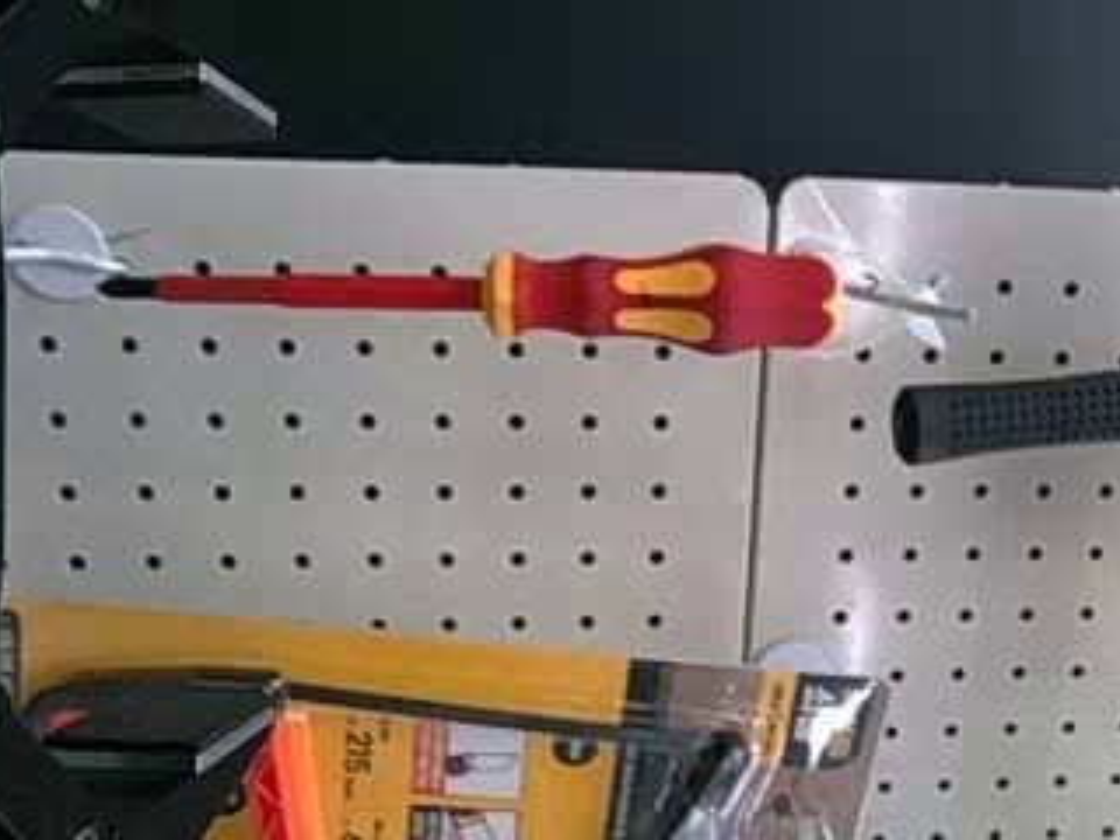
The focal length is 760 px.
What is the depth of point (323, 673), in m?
0.234
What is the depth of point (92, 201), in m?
0.275
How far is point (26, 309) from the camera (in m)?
0.281
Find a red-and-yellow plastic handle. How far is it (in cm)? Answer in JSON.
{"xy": [719, 299], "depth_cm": 20.4}
